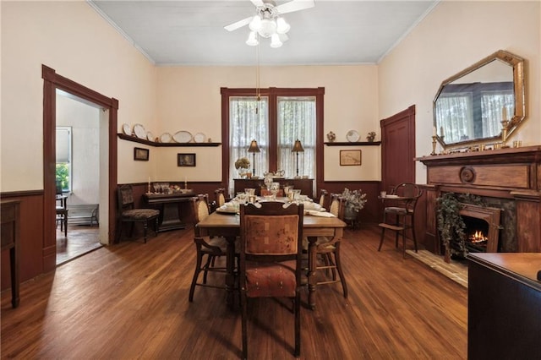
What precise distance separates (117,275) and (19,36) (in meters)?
2.88

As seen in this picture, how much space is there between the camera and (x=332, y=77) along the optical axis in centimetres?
593

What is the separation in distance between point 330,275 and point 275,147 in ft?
11.6

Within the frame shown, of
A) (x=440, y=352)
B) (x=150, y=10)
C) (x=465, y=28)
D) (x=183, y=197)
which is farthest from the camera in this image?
(x=183, y=197)

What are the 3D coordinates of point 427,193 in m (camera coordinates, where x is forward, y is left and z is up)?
(3.84, -2.45, -0.20)

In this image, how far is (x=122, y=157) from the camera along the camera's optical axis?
460 cm

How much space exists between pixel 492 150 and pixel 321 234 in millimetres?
2110

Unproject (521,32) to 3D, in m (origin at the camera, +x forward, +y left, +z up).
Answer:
(2.50, -2.55, 1.50)

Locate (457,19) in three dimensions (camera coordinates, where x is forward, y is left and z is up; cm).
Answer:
(337, -257, 221)

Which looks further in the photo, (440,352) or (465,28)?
(465,28)

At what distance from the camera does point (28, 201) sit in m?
2.81

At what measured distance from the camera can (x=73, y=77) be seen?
11.4ft

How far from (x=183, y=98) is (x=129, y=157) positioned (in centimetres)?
202

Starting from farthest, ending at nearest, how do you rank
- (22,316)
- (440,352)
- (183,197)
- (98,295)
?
(183,197) → (98,295) → (22,316) → (440,352)

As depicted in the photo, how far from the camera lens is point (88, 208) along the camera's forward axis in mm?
5645

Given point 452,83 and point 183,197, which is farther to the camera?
point 183,197

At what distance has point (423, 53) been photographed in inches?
164

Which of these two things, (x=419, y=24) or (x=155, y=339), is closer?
(x=155, y=339)

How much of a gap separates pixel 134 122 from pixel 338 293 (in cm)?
487

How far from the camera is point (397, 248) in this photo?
4012mm

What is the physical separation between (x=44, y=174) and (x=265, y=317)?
3.13 m

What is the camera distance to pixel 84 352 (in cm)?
167

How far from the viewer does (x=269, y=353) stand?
1.66 meters
